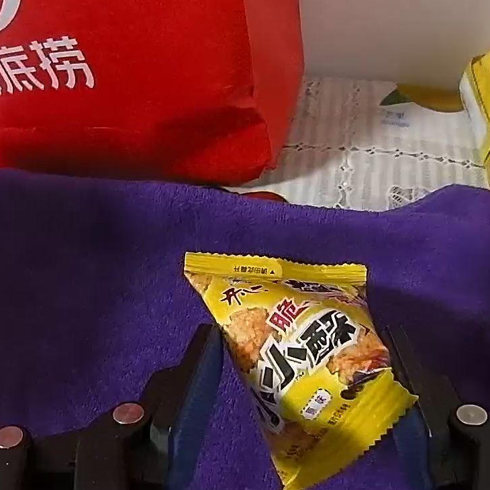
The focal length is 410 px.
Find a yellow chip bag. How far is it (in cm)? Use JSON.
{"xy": [308, 353], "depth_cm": 9.4}
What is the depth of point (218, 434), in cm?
14.2
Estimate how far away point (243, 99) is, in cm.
15.5
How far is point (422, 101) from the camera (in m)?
0.24
